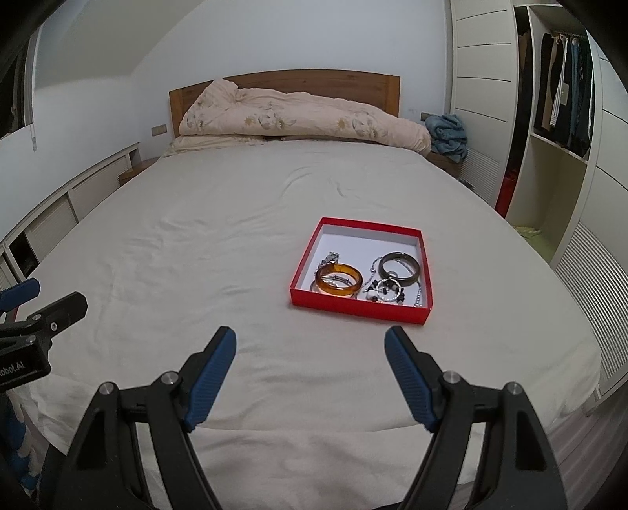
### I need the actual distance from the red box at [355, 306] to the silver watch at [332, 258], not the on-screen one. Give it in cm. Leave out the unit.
13.0

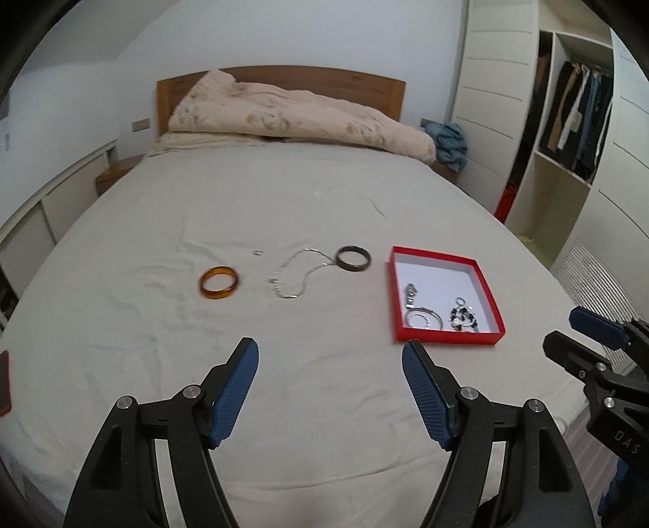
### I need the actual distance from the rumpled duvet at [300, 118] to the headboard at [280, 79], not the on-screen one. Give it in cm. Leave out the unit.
51.0

